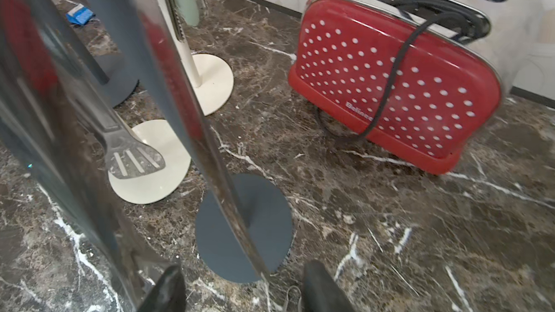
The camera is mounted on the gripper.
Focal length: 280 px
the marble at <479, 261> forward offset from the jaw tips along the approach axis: 181 mm
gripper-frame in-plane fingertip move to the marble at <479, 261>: 298 mm to the right, 222 mm down
